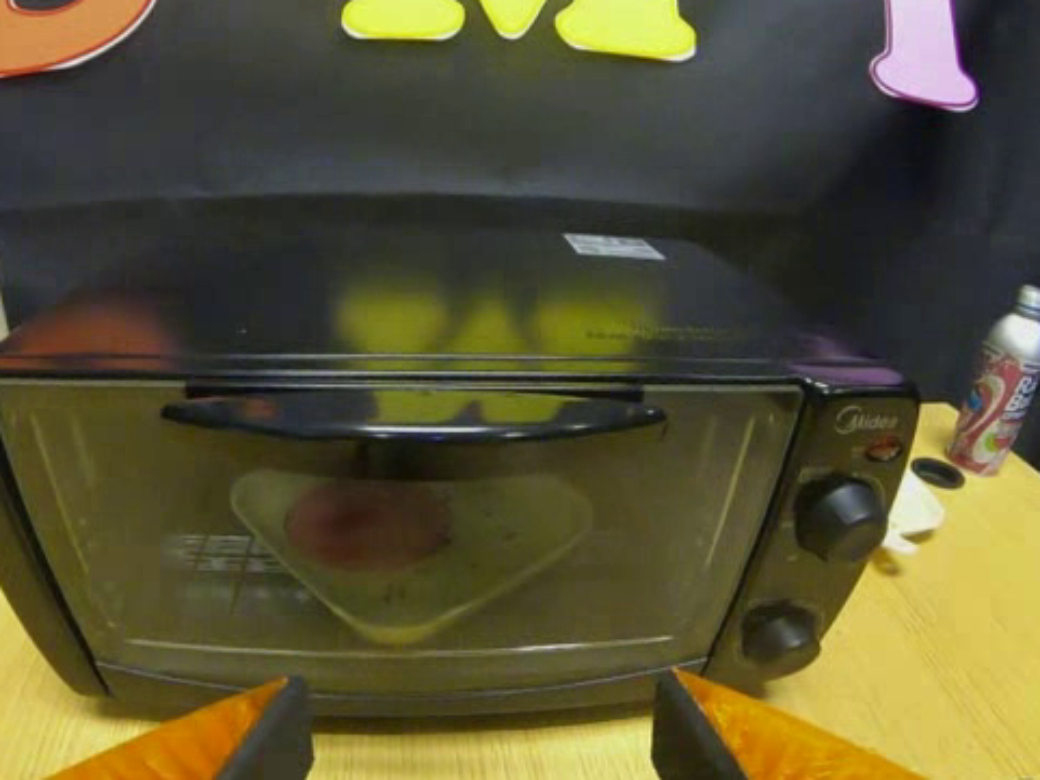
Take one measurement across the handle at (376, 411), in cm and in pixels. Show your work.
Actual span ≈ 14.0 cm
Endpoints: (165, 405), (664, 420)
Apparent span = √((664 - 165)² + (420 - 405)²) = 499 px
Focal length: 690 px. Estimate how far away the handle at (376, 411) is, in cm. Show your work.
Distance from the camera = focal length · actual span / apparent span = 690 · 14.0 / 499 = 19.4 cm
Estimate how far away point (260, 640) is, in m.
0.23
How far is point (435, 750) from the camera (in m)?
0.26
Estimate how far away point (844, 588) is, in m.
0.24
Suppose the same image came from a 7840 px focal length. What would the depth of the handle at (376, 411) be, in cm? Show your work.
Distance from the camera = focal length · actual span / apparent span = 7840 · 14.0 / 499 = 220.0 cm
